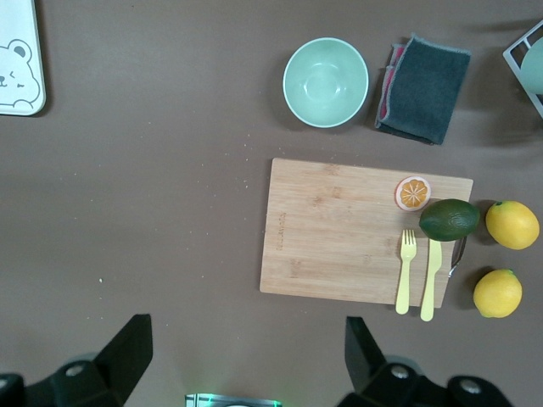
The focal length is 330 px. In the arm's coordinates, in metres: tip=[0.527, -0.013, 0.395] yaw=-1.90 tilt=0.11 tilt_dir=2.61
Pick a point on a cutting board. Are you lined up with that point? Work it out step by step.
Cutting board: pixel (336, 222)
Where the gripper would land: (269, 189)
Error right in the picture ≈ 0.110 m
Error up in the picture ≈ -0.057 m
Picture right, in the arm's axes = (cos(yaw), sin(yaw)) = (cos(-1.90), sin(-1.90)) = (-0.323, -0.946)
Picture up, in the arm's axes = (-sin(yaw), cos(yaw)) = (0.946, -0.323)
Move = error right × picture right + error up × picture up = 0.110 × (-0.323, -0.946) + (-0.057) × (0.946, -0.323) = (-0.089, -0.086) m
New position = tip + move = (0.527, -0.013) + (-0.089, -0.086) = (0.438, -0.099) m
Distance to move = √((-0.089)² + (-0.086)²) = 0.124 m
Lined up (within 0.02 m)? 0.124 ≥ 0.02, so no
